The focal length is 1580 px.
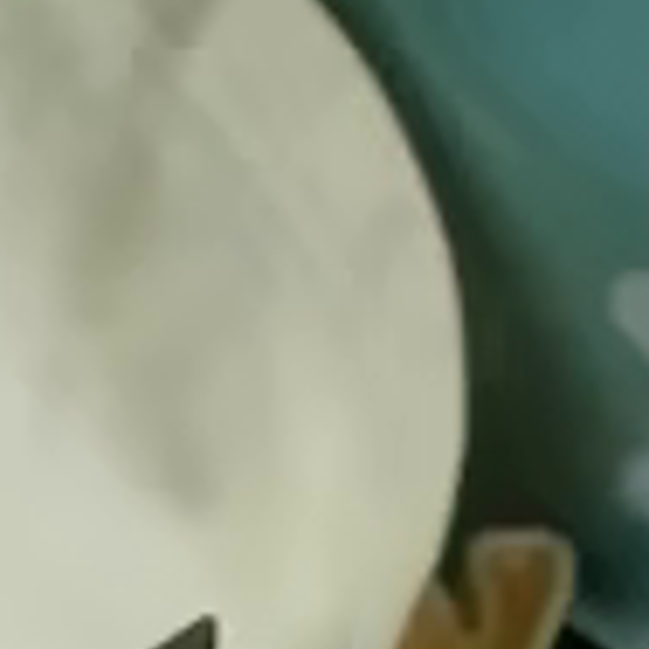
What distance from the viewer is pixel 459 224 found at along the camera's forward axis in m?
0.146

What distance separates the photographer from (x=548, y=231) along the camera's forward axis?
14.5 centimetres

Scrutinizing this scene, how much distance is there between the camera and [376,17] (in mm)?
140

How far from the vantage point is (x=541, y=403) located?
15.9 cm

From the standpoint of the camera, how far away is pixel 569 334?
15.1 cm

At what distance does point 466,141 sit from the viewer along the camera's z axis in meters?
0.143

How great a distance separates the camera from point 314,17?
0.457 feet

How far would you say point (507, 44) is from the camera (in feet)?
0.443
